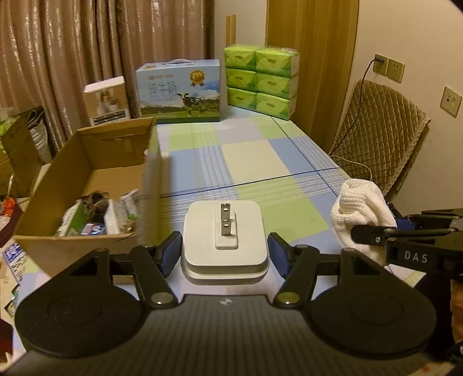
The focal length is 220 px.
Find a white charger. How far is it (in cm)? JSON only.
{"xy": [224, 250], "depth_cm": 13.2}
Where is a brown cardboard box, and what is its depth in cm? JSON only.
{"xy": [105, 158], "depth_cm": 50.2}
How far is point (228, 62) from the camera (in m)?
0.72
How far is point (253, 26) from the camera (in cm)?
74.3
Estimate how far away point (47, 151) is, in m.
1.19
